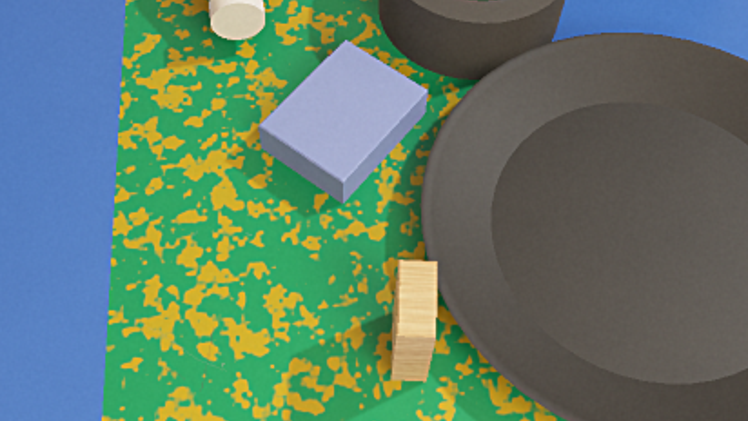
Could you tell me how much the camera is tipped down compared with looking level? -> Approximately 61°
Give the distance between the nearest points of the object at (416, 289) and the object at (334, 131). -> Approximately 0.06 m
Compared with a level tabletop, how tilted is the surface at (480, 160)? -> Approximately 22°
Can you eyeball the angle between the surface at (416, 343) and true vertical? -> Approximately 2°
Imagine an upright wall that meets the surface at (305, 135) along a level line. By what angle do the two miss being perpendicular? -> Approximately 0°
